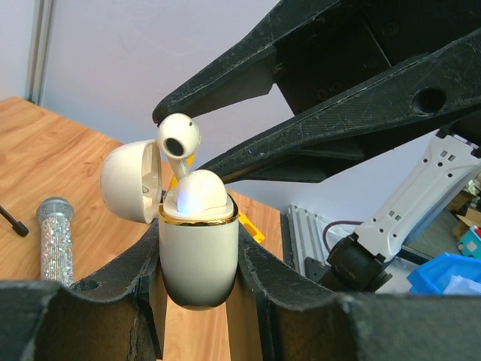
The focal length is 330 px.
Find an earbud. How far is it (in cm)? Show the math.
Pixel: (179, 133)
Opposite edges: (164, 153), (199, 133)
Span in pixels = √((199 - 164)² + (153 - 133)²) = 40 px
Real span ≈ 1.3 cm
Depth = focal length · real span / span in pixels = 330 · 1.3 / 40 = 10.7 cm
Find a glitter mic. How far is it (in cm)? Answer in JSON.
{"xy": [55, 208], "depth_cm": 46.7}
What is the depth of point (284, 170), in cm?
14.5
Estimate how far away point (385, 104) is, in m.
0.10
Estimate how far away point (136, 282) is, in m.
0.08
